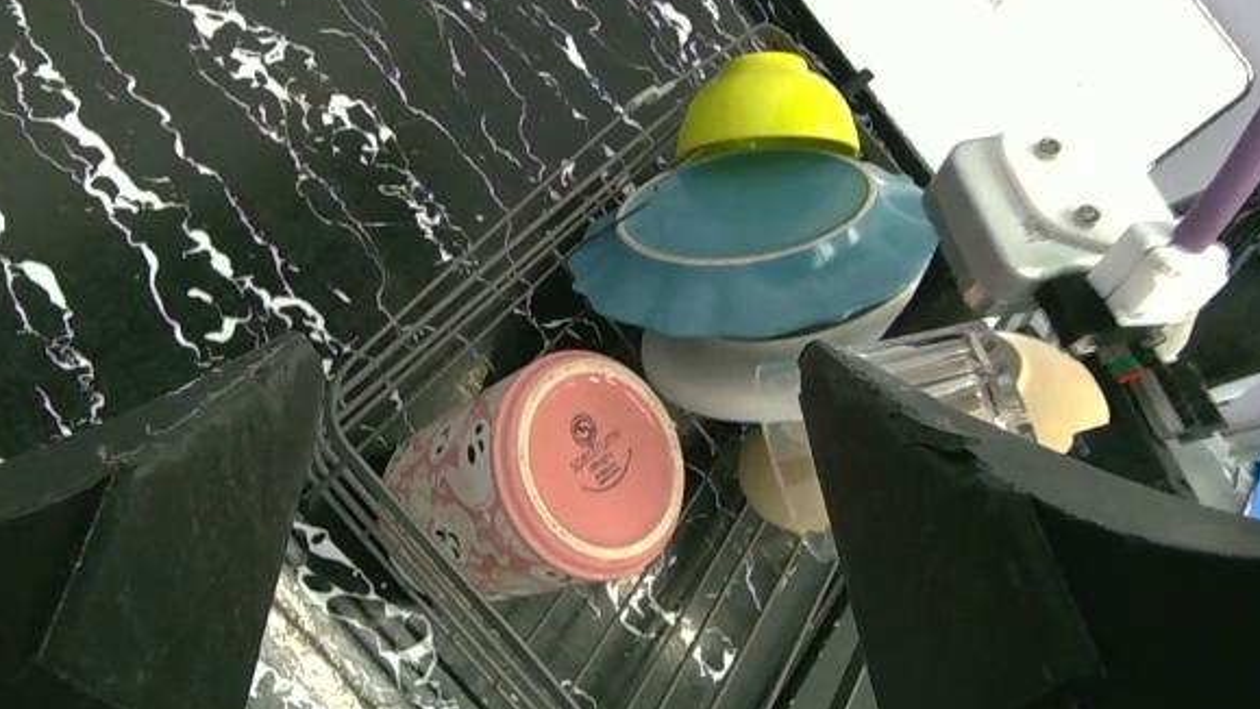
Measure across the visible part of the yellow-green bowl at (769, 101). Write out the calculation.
True span ~ 9.2 cm
Edges: (690, 105), (844, 103)
Apparent span = sqrt((844 - 690)**2 + (105 - 103)**2) = 154 px
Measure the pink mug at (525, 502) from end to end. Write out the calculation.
True span ~ 10.2 cm
Edges: (444, 551), (668, 417)
Apparent span = sqrt((668 - 444)**2 + (551 - 417)**2) = 261 px
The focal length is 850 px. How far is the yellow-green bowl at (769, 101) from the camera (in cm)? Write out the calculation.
Distance from the camera = focal length * true span / apparent span = 850 * 9.2 / 154 = 50.8 cm
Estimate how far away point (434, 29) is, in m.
0.552
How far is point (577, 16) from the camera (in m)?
0.633
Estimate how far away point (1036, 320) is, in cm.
21.1
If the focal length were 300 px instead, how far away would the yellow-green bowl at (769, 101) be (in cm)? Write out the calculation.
Distance from the camera = focal length * true span / apparent span = 300 * 9.2 / 154 = 17.9 cm
